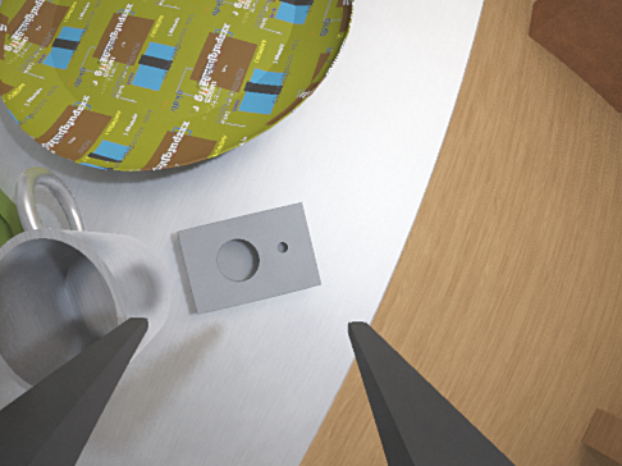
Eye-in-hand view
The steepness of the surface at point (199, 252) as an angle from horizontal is 0 deg.
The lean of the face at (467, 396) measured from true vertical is 90 deg.
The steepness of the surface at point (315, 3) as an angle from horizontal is 31 deg.
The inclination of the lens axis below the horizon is 81 deg.
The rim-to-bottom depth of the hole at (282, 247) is 0.2 inches.
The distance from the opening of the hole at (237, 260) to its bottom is 0.3 inches.
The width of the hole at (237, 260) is 1.0 inches.
